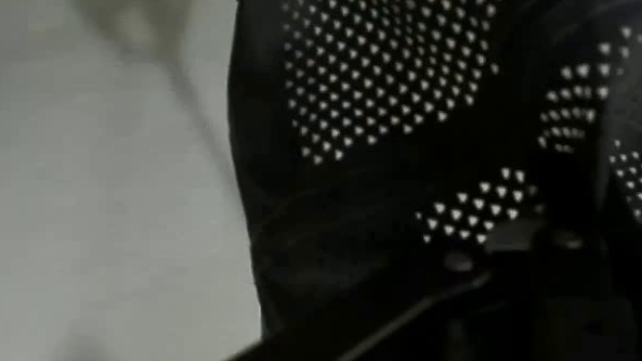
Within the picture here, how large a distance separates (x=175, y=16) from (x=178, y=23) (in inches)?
0.50

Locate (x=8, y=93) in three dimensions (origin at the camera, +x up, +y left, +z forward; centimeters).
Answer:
(10.4, 36.3, 99.1)

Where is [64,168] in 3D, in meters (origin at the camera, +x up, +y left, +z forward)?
(0.014, 0.267, 0.887)

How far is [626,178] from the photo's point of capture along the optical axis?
160 millimetres

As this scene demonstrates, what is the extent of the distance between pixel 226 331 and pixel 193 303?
0.152 ft

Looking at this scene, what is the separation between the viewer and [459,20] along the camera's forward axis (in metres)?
0.154

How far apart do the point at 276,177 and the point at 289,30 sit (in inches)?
1.32

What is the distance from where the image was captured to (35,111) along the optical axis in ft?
3.145

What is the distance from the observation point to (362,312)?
10.9 centimetres

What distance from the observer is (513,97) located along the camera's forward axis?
0.148 meters

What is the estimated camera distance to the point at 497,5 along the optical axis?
149 millimetres

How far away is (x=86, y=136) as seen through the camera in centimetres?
91.2

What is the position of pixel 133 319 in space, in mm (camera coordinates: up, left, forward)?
(-122, 163, 743)

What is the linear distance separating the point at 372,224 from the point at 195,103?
76.0cm

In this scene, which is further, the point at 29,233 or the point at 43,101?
the point at 43,101

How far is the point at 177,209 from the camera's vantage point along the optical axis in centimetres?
81.4

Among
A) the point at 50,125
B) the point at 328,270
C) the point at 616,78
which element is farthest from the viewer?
the point at 50,125

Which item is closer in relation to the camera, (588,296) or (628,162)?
(588,296)

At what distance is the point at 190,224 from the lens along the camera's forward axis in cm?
79.8

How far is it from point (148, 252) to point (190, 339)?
11.3cm

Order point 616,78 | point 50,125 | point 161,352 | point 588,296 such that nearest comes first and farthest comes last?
point 588,296 → point 616,78 → point 161,352 → point 50,125

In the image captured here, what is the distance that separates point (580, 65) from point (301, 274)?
0.251 ft
